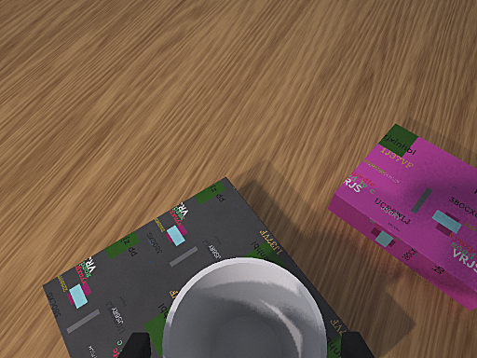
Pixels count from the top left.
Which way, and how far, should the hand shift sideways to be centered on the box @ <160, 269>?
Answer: 6.5cm left.
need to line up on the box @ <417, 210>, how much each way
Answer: 15.6cm right, then 0.6cm up.
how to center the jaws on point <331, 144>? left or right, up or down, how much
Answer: 9.8cm right, then 5.1cm up.
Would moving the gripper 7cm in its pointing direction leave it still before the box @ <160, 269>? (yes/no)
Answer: Yes.
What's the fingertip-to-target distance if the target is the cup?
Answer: Approx. 9.1cm.
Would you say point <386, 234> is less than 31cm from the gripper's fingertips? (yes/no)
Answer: Yes.
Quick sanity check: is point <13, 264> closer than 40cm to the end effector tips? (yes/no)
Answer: Yes.
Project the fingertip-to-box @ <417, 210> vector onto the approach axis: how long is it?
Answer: Approx. 16.9cm.
